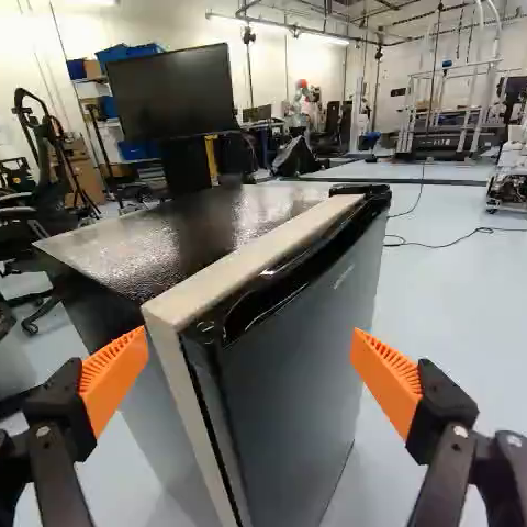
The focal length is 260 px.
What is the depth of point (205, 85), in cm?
346.8
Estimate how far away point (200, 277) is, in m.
0.256
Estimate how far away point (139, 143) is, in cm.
385.7
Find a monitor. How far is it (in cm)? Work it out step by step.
Position in the image: (172, 93)
Endpoints: (116, 104), (230, 85)
Apparent size = √((230 − 116)² + (104 − 85)²) = 116 px
Physical size ≈ 156.0 cm
Depth = focal length × physical size / apparent size = 260 × 156.0 / 116 = 349.7 cm
